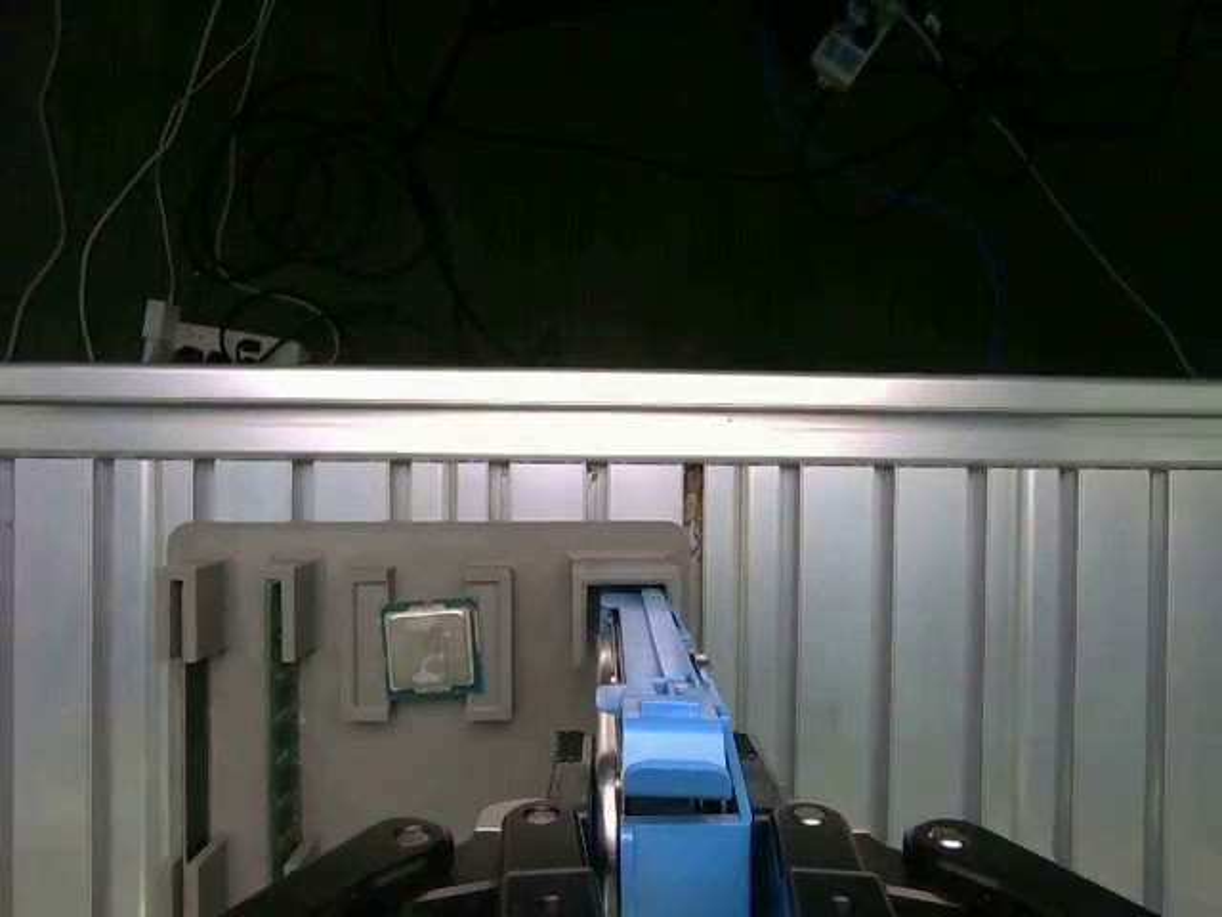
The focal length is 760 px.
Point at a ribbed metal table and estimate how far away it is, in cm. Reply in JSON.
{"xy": [955, 633], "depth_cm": 31.7}
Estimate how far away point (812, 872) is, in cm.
9.8
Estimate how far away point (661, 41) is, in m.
1.138
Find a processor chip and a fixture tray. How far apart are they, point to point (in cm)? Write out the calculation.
Processor chip: at (430, 652), depth ~ 28.8 cm
Fixture tray: at (537, 554), depth ~ 30.2 cm
Gap in the image plane ~ 5.3 cm
Depth gap = 30.2 - 28.8 = 1.4 cm
Total distance = sqrt(gap in the image plane**2 + depth gap**2) = sqrt(5.3**2 + 1.4**2) = 5.5 cm
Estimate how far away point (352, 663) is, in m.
0.290
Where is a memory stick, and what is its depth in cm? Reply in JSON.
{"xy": [283, 717], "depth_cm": 28.4}
